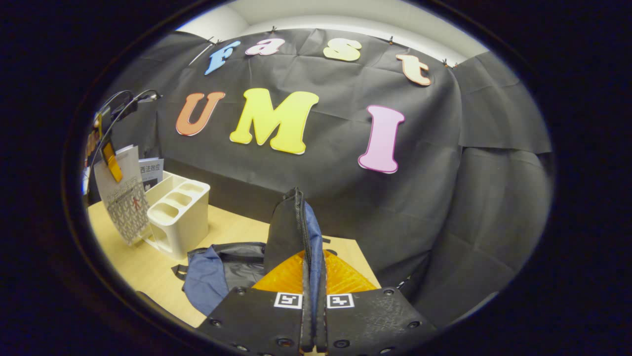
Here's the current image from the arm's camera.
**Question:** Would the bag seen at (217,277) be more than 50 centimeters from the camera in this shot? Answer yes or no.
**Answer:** no

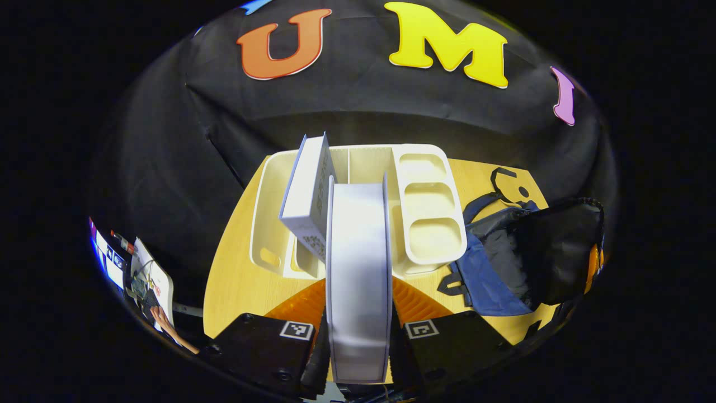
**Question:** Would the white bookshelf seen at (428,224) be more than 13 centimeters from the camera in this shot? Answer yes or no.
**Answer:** yes

